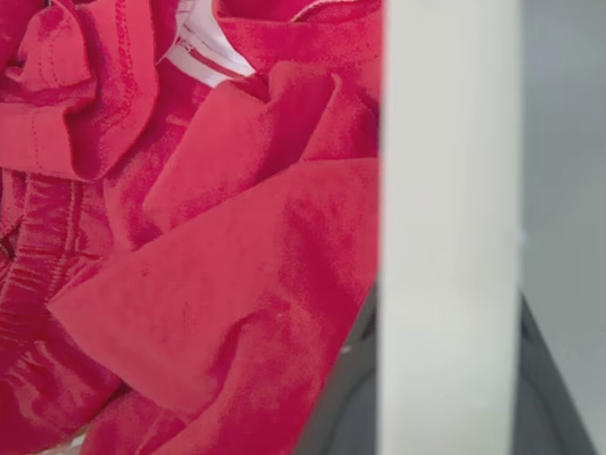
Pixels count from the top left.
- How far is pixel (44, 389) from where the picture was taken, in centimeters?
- 23.7 cm.
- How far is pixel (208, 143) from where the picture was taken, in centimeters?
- 15.7 cm.
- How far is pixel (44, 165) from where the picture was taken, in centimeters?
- 21.7 cm.
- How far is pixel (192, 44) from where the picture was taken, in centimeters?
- 19.7 cm.
